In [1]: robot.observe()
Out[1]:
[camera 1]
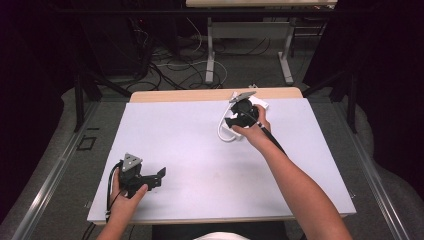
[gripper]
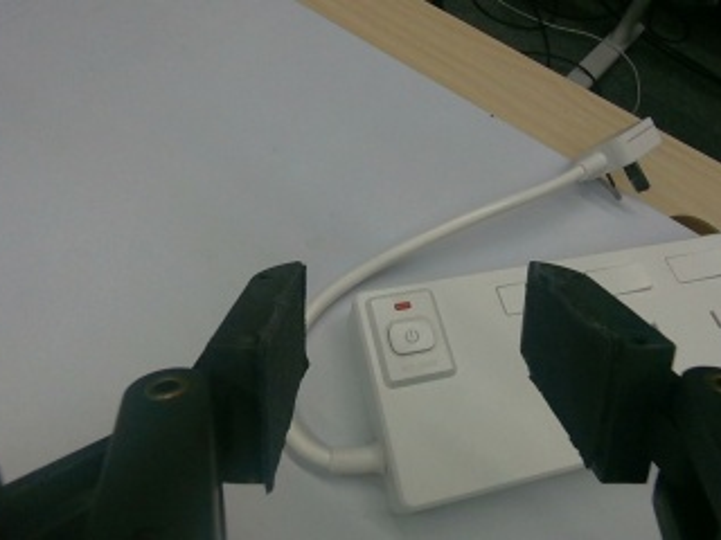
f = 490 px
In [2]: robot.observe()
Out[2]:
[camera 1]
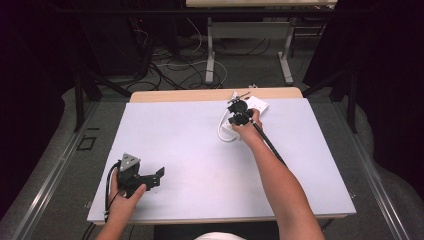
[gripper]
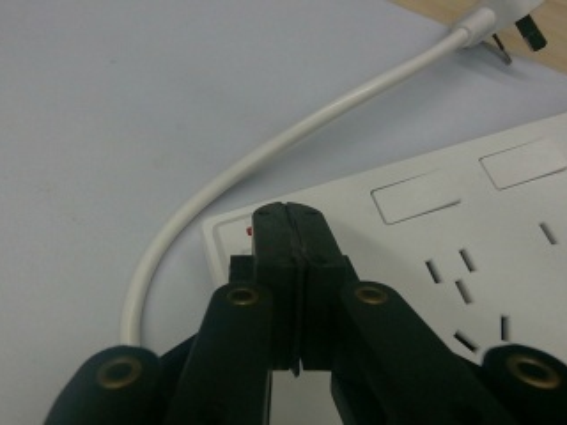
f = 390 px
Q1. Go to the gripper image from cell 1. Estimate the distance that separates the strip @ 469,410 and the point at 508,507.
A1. Straight line: 4.5 cm.

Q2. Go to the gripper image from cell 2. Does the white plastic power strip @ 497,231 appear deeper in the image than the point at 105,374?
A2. yes

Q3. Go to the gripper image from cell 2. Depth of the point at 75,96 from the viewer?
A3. Its depth is about 17.6 cm.

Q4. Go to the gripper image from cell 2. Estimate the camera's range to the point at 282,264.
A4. I'd estimate 7.7 cm.

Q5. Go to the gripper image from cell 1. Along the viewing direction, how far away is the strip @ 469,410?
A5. 18.5 cm.

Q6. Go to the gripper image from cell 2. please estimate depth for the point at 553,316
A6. It's 12.9 cm away.

